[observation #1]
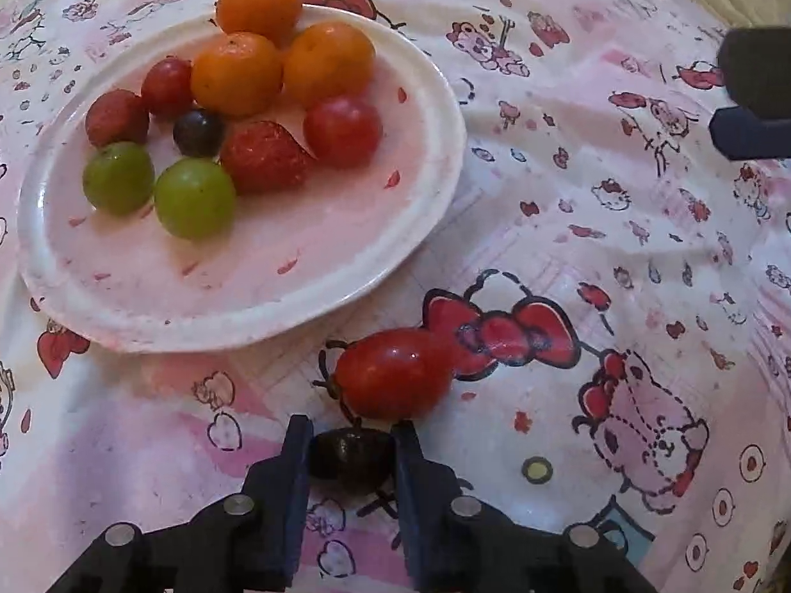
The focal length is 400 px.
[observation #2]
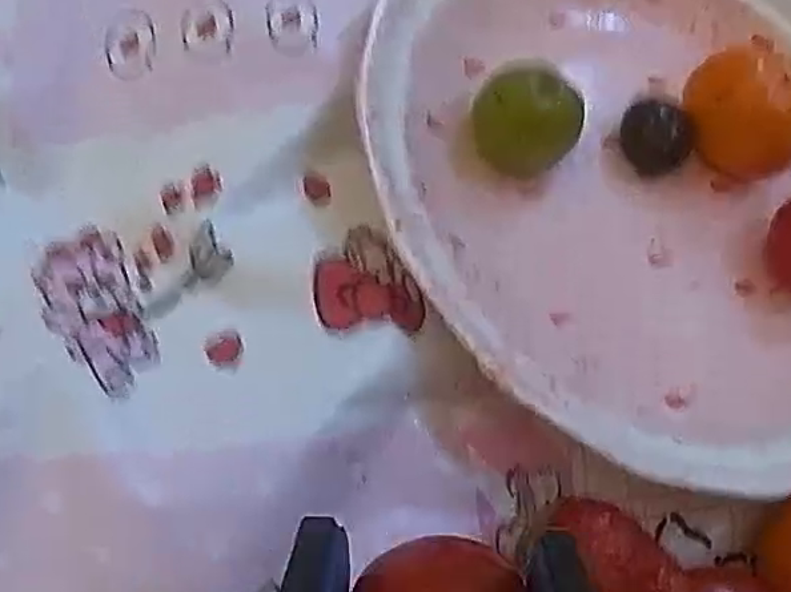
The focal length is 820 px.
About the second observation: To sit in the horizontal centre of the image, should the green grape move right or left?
left
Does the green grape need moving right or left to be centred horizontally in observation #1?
right
